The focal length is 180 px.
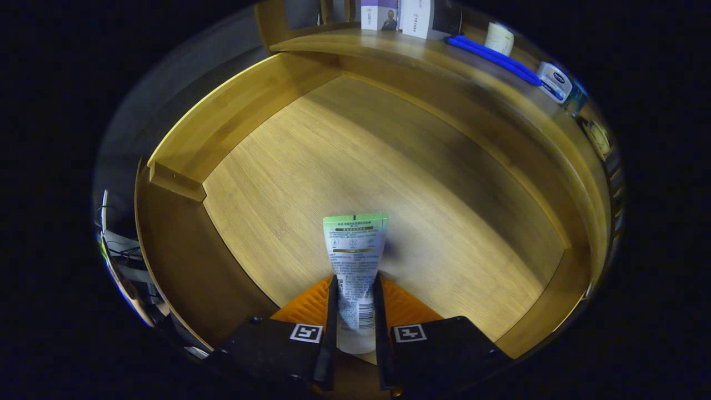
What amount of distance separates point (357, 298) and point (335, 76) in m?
0.334

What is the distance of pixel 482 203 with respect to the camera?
15.7cm

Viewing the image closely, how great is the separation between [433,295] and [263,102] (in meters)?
0.315

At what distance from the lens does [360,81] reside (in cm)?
21.5

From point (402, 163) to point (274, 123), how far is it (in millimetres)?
173

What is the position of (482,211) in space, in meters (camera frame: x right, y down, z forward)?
(0.125, 0.005, 0.155)

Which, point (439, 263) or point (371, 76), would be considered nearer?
point (439, 263)

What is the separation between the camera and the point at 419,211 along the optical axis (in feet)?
0.527

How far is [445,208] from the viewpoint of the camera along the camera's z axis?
0.525ft

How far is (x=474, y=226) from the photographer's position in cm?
15.2

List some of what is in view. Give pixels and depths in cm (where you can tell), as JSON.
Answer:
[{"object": "pale roll", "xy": [499, 38]}, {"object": "open drawer", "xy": [344, 150], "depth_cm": 18.0}, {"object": "small white-and-blue jar", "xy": [554, 80]}]

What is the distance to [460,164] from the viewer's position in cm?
17.0

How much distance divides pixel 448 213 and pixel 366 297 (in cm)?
11.2

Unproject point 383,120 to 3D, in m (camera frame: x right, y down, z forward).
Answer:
(0.029, -0.119, 0.193)

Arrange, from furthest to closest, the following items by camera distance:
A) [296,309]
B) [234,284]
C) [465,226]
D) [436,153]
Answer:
[436,153], [465,226], [234,284], [296,309]

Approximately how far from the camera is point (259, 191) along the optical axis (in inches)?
6.72

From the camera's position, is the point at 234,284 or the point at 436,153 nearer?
the point at 234,284

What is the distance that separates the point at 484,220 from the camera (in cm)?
15.2
